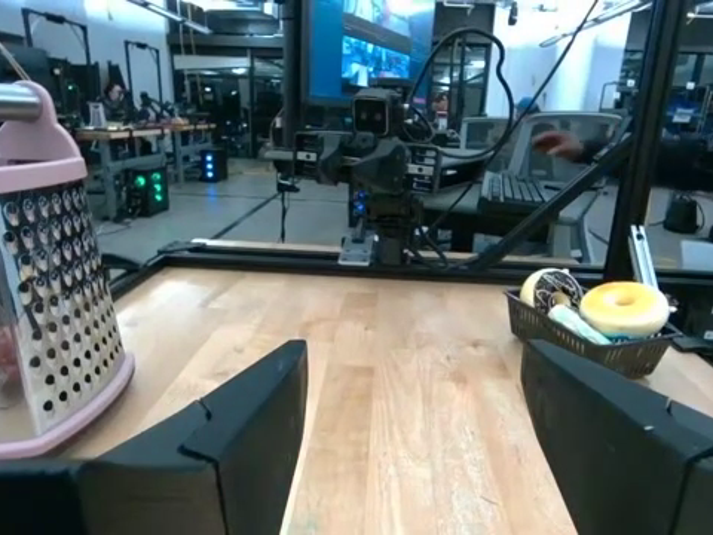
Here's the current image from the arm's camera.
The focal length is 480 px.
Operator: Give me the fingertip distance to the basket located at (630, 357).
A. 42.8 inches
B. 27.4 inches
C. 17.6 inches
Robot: C
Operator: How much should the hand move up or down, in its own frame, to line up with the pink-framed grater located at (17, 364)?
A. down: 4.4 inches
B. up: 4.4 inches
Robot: A
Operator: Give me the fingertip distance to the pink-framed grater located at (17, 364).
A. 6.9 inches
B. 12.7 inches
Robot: B
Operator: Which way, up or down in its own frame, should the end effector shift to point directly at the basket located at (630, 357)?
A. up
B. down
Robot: B
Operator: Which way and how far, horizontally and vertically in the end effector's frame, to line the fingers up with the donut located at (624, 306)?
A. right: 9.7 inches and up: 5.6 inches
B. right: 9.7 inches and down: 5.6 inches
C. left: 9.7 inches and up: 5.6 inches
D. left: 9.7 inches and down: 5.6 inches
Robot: B
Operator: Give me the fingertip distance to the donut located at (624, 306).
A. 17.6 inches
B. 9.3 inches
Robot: A
